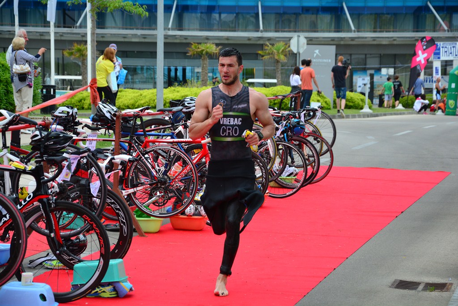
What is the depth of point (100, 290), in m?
10.277
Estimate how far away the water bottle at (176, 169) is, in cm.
1465.0
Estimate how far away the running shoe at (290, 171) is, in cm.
1930.0
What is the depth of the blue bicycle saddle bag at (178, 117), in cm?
1560.0
